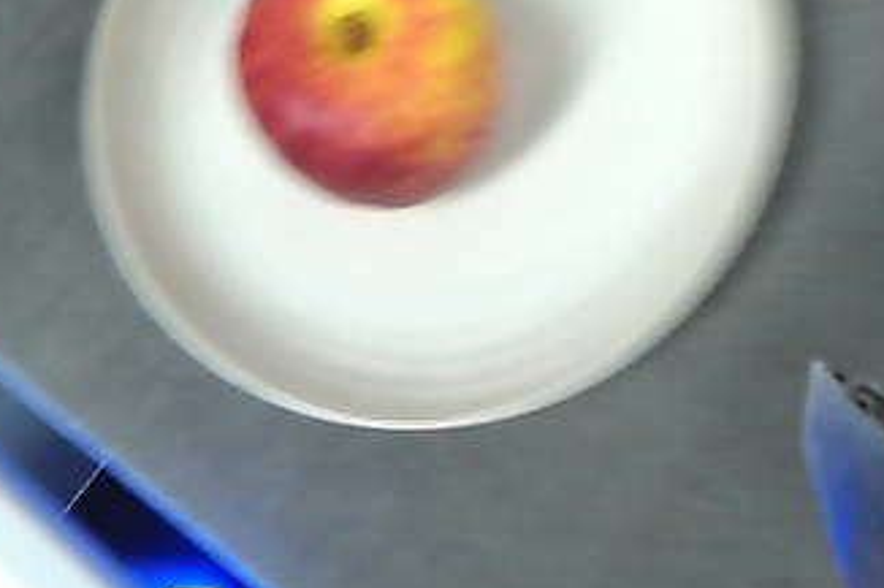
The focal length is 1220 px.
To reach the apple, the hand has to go left.
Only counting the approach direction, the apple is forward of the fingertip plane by 7 in.
